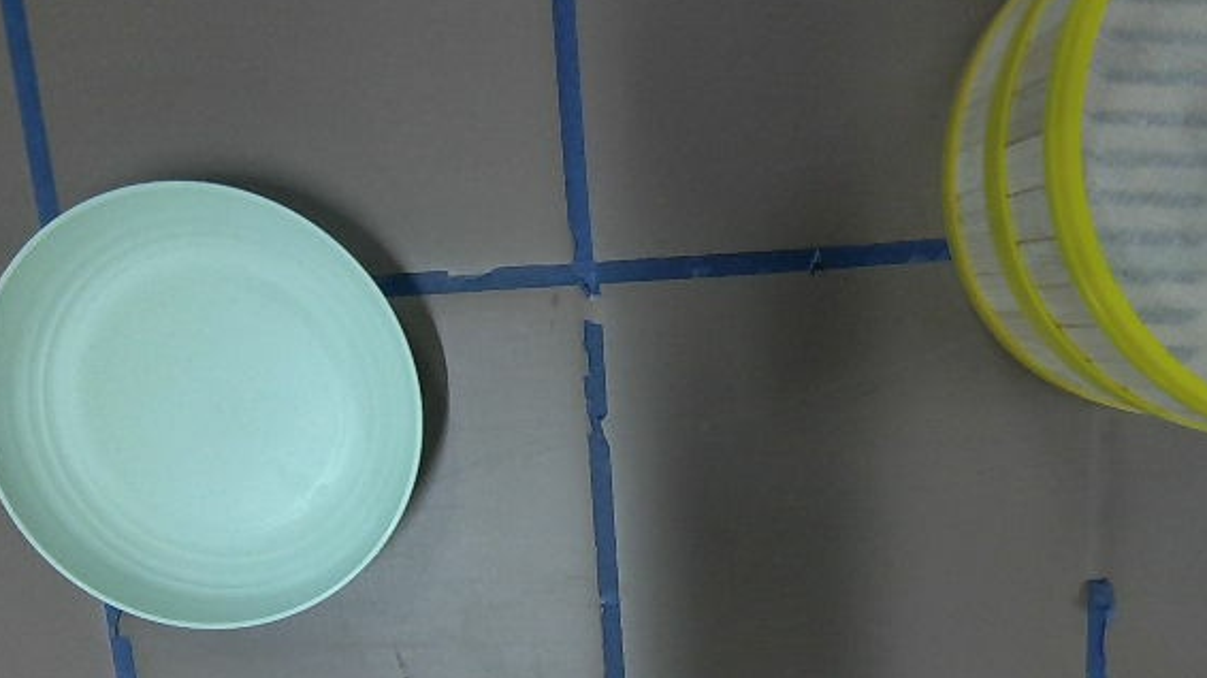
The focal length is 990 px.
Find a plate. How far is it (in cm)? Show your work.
Location: (197, 397)
Edges: (197, 184), (197, 625)
Apparent span = 625 - 184 = 441 px
Real span ≈ 19.9 cm
Distance from the camera = focal length · real span / apparent span = 990 · 19.9 / 441 = 44.7 cm
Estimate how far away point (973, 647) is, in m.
0.49
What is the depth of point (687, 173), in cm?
44.9
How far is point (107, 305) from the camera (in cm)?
44.9
